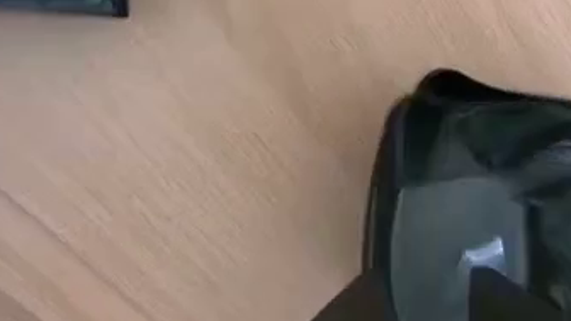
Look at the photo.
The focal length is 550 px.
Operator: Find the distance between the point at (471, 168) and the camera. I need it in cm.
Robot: Approx. 13.1 centimeters
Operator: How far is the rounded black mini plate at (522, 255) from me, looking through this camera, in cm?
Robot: Approx. 13.3 centimeters
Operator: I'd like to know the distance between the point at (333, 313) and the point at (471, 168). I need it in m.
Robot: Approx. 0.067 meters
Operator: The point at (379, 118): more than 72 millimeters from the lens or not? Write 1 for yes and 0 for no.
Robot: 1
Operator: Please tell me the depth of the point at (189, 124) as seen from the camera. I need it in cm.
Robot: Approx. 15.7 centimeters
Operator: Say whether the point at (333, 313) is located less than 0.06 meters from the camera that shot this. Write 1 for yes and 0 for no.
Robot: 0
